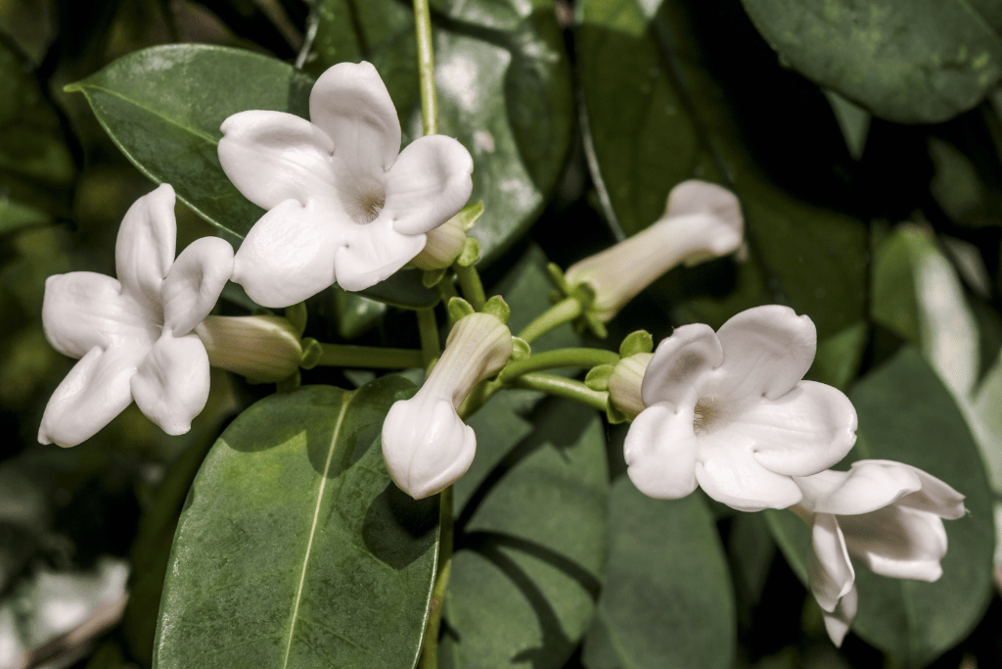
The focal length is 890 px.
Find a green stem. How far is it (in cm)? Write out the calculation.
Location: (558, 361)
Edges: (498, 375), (617, 356)
Apparent size = √((617 − 498)² + (375 − 356)²) = 121 px
Physical size ≈ 2.3 cm
Depth = focal length × physical size / apparent size = 890 × 2.3 / 121 = 16.9 cm
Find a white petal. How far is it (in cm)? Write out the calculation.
Location: (147, 246)
Edges: (137, 300), (160, 185)
Apparent size = √((160 − 137)² + (300 − 185)²) = 117 px
Physical size ≈ 1.9 cm
Depth = focal length × physical size / apparent size = 890 × 1.9 / 117 = 14.5 cm
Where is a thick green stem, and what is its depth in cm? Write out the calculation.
Location: (369, 358)
Edges: (321, 356), (423, 359)
Apparent size = √((423 − 321)² + (359 − 356)²) = 102 px
Physical size ≈ 2.1 cm
Depth = focal length × physical size / apparent size = 890 × 2.1 / 102 = 18.3 cm
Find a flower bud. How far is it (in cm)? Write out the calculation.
Location: (434, 407)
Edges: (403, 490), (491, 315)
Apparent size = √((491 − 403)² + (490 − 315)²) = 196 px
Physical size ≈ 3.1 cm
Depth = focal length × physical size / apparent size = 890 × 3.1 / 196 = 14.1 cm
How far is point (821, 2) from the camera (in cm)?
19.7
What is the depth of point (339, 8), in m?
0.197
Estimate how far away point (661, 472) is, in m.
0.134
